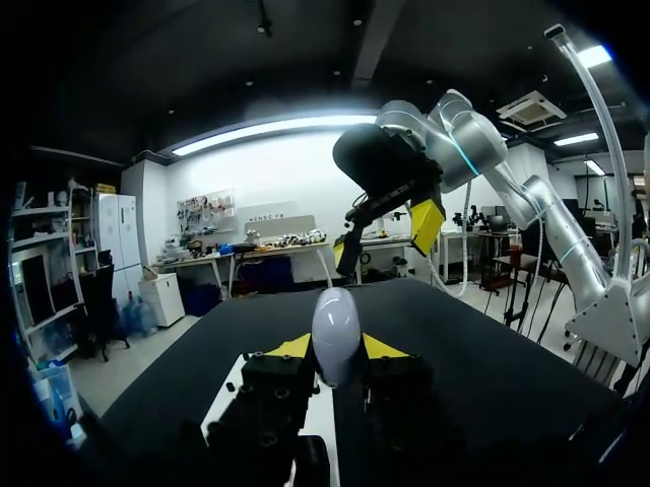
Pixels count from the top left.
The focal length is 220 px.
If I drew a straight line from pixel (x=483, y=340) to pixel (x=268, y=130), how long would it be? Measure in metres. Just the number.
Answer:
3.25
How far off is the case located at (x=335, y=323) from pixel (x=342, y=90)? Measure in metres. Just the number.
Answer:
3.47
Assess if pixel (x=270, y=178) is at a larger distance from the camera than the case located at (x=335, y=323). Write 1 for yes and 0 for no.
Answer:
1
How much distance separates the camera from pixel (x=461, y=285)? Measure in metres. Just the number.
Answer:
2.66
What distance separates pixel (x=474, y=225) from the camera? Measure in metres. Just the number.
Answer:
2.83
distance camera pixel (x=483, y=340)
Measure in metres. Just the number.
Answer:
0.30
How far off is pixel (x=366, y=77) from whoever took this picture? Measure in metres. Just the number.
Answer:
2.17
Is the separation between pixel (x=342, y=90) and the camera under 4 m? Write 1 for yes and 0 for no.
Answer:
1
